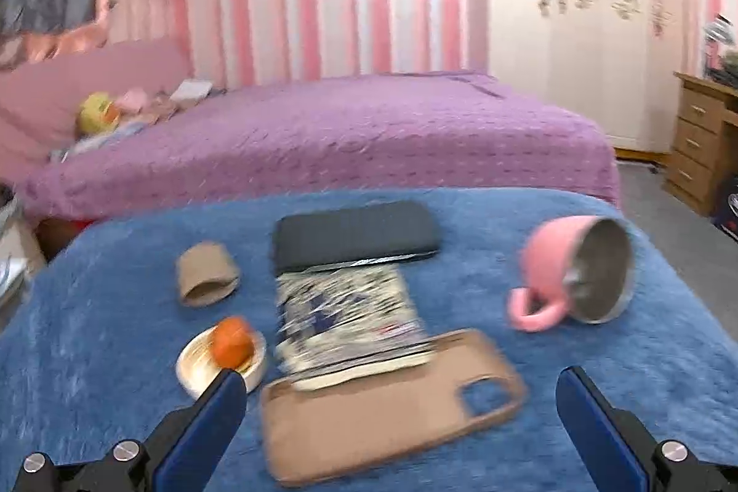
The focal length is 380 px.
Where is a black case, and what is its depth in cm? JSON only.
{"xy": [355, 242], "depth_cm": 34.5}
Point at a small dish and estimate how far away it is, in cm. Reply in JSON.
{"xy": [195, 366], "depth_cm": 22.3}
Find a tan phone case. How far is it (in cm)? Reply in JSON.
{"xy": [387, 421], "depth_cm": 20.5}
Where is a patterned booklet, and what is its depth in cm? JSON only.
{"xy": [347, 322], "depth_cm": 26.4}
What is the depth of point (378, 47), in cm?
247.9
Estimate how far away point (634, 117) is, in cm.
217.0
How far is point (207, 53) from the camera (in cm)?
237.1
